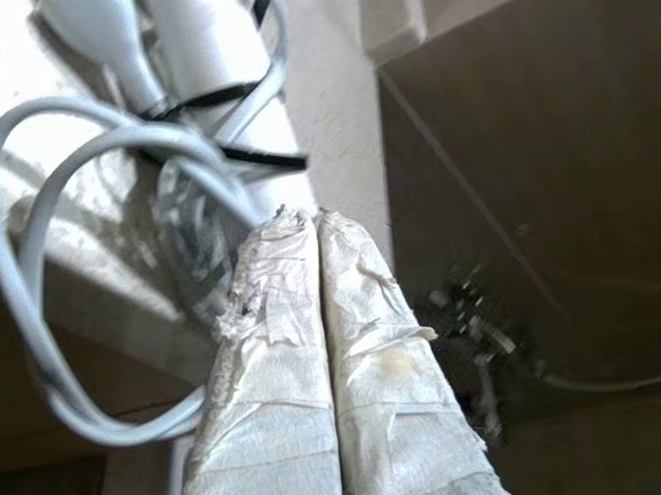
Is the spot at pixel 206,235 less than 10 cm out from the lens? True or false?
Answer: false
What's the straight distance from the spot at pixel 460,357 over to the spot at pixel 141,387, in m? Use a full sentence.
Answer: Measured in 3D, the distance from the spot at pixel 460,357 to the spot at pixel 141,387 is 0.554 m.
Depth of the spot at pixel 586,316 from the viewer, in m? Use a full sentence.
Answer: Relative to the camera, the spot at pixel 586,316 sits at a depth of 0.822 m.
